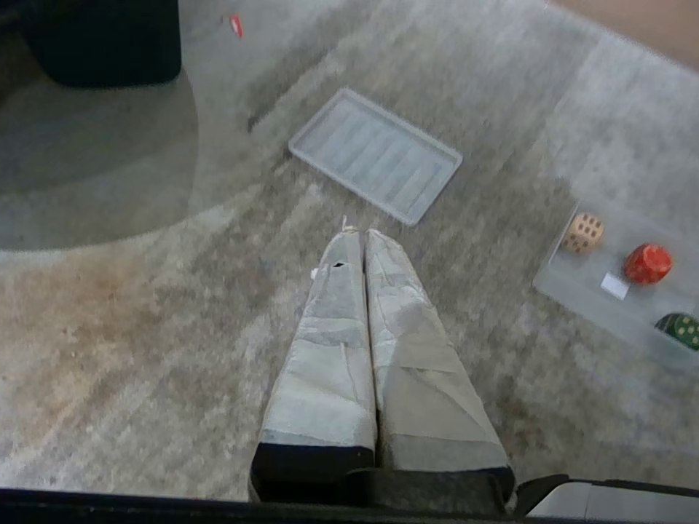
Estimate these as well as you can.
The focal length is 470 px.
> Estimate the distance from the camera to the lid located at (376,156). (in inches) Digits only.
34.4
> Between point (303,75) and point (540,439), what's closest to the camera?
point (540,439)
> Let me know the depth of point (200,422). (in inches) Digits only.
25.4
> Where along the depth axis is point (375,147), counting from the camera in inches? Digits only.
34.7
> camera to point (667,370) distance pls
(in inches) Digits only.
30.0
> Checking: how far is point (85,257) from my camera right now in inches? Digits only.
28.6
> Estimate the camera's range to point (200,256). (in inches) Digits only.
29.6
